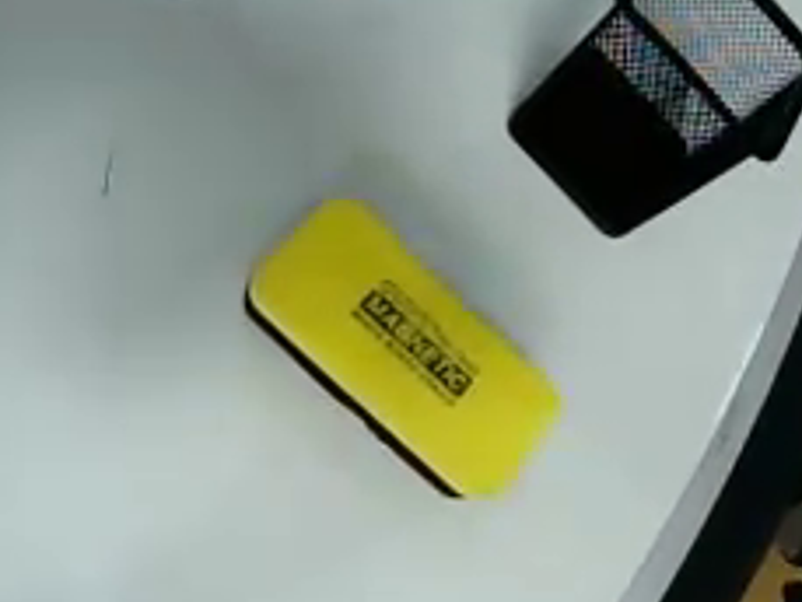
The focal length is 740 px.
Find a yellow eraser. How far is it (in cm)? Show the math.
Location: (446, 393)
Opposite edges: (285, 238), (520, 463)
Size in pixels = sqrt((520 - 285)^2 + (463 - 238)^2) = 325 px
Real size ≈ 11.0 cm
Distance = focal length * real size / size in pixels = 740 * 11.0 / 325 = 25.0 cm
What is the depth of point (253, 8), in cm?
29.5
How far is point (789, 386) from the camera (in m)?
0.318
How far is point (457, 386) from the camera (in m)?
0.244
